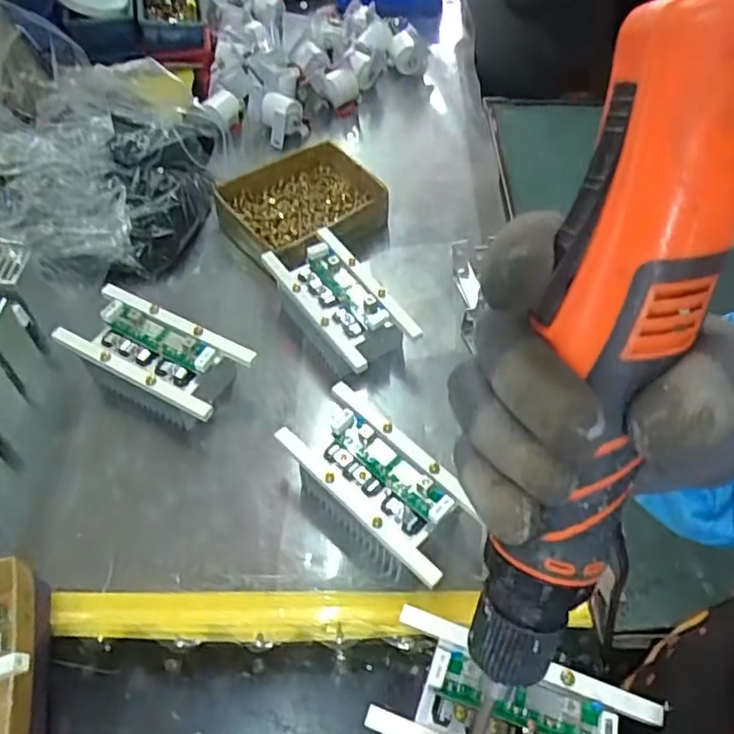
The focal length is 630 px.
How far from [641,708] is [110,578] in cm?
40.6

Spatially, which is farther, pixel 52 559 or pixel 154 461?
pixel 154 461

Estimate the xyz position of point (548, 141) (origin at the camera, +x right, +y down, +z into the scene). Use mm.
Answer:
(293, -363, 1009)

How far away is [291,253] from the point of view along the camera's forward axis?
2.247 feet

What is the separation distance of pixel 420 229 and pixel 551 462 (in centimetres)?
63.0

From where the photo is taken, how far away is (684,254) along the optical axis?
6.60 inches

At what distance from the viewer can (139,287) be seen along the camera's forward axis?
0.714 m

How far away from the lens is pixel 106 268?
0.684m

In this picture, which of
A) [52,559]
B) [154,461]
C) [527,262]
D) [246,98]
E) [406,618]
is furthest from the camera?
[246,98]

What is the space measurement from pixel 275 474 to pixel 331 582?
111mm

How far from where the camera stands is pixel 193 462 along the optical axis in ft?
1.894

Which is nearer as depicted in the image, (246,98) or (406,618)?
(406,618)

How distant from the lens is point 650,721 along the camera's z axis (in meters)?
0.411

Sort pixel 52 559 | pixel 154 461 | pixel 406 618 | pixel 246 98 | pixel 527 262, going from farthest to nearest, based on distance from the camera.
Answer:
pixel 246 98 → pixel 154 461 → pixel 52 559 → pixel 406 618 → pixel 527 262

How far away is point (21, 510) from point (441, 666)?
0.408 meters

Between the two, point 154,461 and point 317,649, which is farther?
point 154,461

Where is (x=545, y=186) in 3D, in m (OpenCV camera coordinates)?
(0.304, -0.307, 1.068)

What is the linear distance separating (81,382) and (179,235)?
19.4 cm

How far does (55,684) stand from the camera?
0.464 meters

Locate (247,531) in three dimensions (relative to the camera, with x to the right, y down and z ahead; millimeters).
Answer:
(-103, 142, 541)

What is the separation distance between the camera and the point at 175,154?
0.732 m

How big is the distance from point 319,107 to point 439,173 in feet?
0.692

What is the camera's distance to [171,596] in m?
0.504
